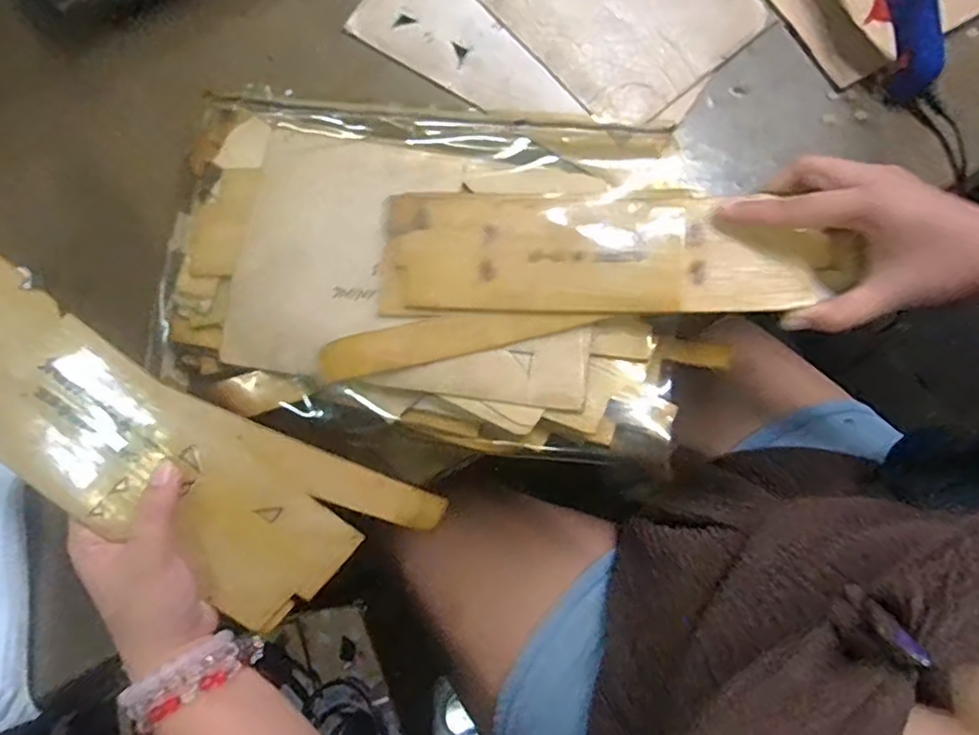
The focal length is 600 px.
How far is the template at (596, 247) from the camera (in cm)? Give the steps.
Edges: (388, 253), (861, 253)
Real span ≈ 29.1 cm
Span in the image = 861 − 388 = 473 px
Distance = focal length × real span / span in the image = 600 × 29.1 / 473 = 36.9 cm
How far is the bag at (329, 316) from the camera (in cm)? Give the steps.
Edges: (162, 313), (673, 353)
Real span ≈ 33.2 cm
Span in the image = √((673 − 162)² + (353 − 313)²) = 513 px
Distance = focal length × real span / span in the image = 600 × 33.2 / 513 = 38.8 cm
